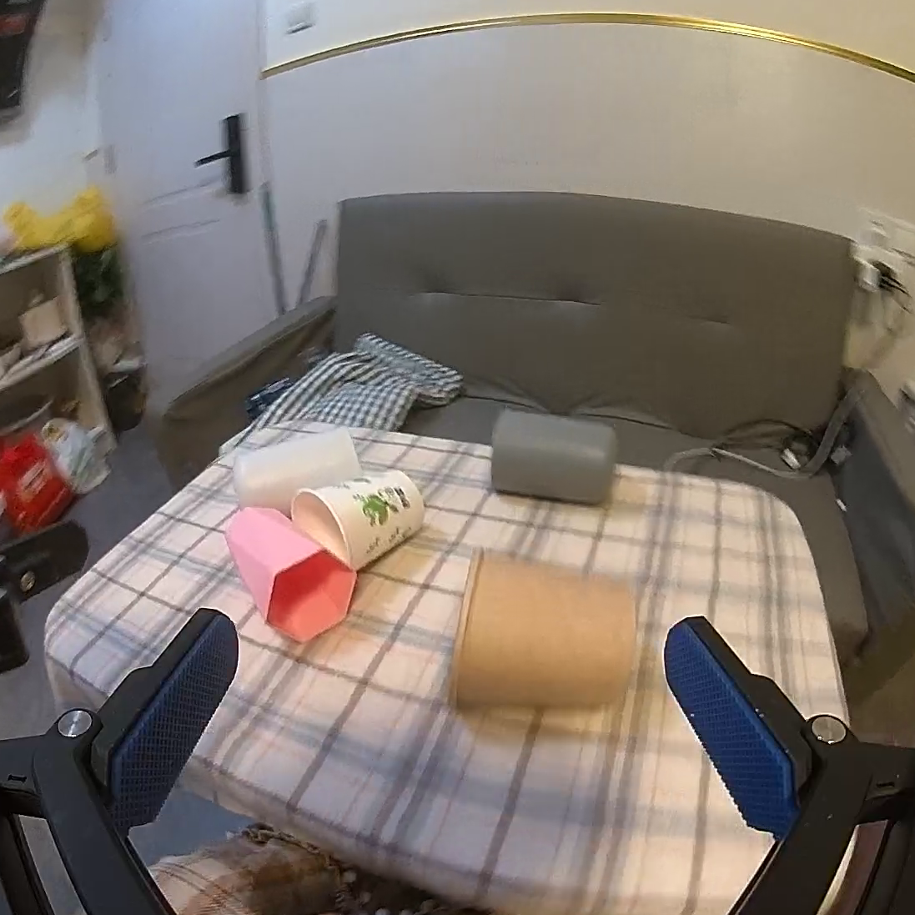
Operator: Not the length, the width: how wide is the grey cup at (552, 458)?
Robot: Around 7.3 centimeters
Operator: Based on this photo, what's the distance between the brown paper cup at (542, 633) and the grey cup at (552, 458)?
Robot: Around 20.4 centimeters
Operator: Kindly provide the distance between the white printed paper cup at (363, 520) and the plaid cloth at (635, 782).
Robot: Around 24.1 centimeters
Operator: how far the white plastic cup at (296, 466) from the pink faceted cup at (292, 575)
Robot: Around 11.9 centimeters
